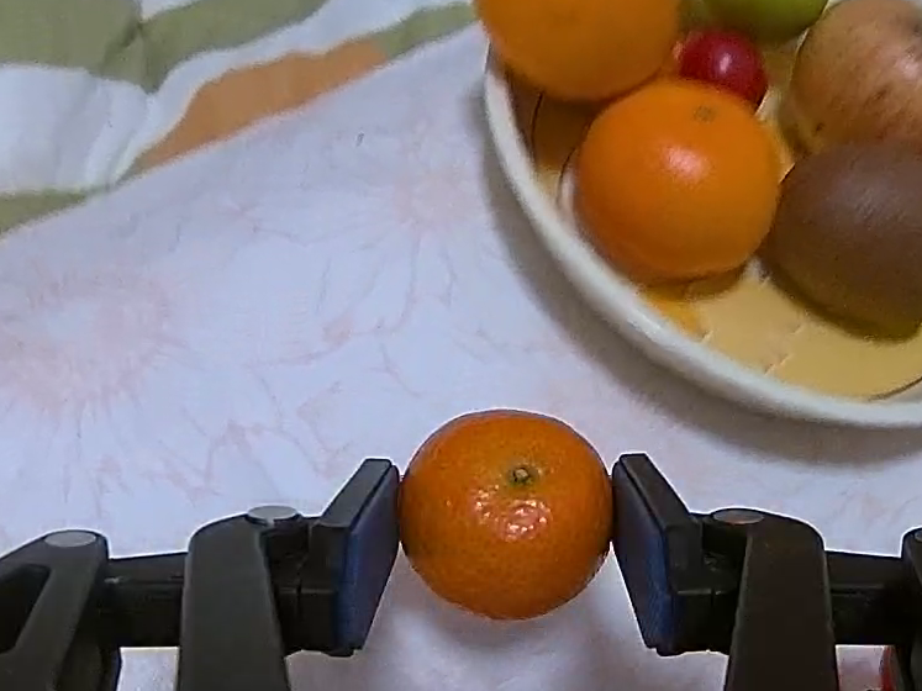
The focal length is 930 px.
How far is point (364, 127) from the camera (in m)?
0.29
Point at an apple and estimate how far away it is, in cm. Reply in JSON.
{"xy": [892, 79], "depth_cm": 26.5}
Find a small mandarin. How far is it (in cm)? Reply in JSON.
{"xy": [506, 513], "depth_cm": 13.8}
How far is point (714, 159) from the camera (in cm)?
24.1
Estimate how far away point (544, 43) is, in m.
0.24
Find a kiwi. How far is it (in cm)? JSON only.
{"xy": [868, 236], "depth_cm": 24.9}
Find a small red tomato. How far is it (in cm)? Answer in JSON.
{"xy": [722, 63], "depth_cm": 30.1}
